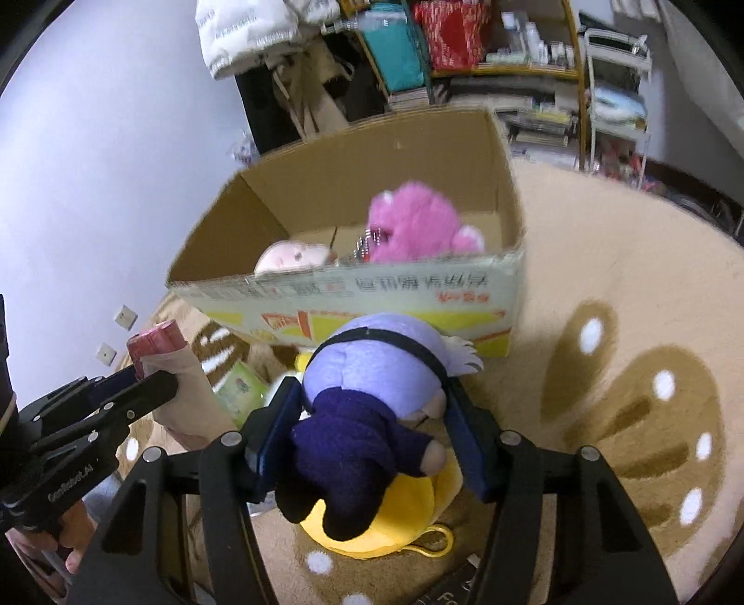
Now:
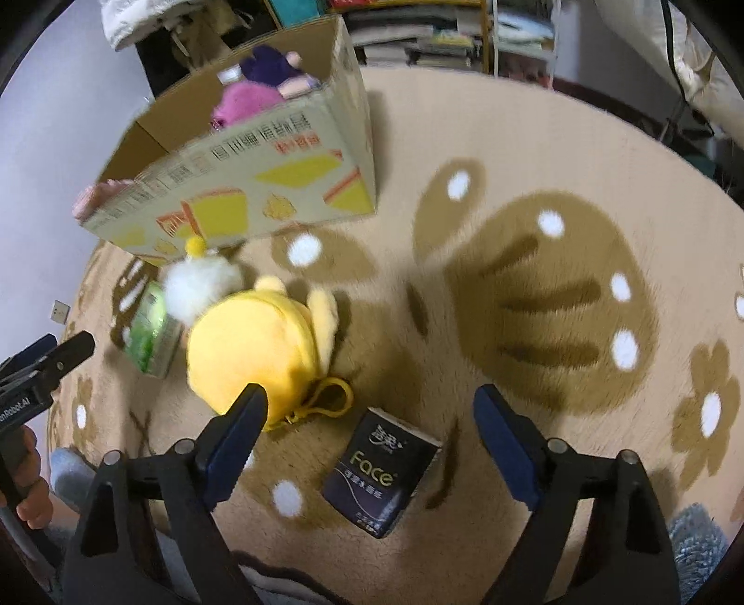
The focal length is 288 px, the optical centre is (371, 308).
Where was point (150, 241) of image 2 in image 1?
[248, 325]
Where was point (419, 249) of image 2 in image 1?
[547, 408]
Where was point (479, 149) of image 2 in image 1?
[611, 288]
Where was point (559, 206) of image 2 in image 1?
[673, 366]
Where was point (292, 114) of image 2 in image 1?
[473, 271]
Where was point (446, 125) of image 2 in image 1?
[579, 252]
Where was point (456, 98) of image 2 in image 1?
[585, 214]
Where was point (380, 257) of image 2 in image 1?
[507, 410]
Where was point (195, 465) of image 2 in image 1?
on the gripper
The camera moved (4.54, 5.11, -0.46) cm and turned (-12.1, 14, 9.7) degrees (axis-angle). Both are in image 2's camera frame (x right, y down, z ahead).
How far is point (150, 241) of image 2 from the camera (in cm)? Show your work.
Same point in image 1: (248, 325)
Lens distortion: too large to triangulate
Depth ~ 19.5 cm
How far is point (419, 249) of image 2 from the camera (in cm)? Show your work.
Same point in image 1: (547, 408)
Lens distortion: too large to triangulate
Depth ~ 18.6 cm
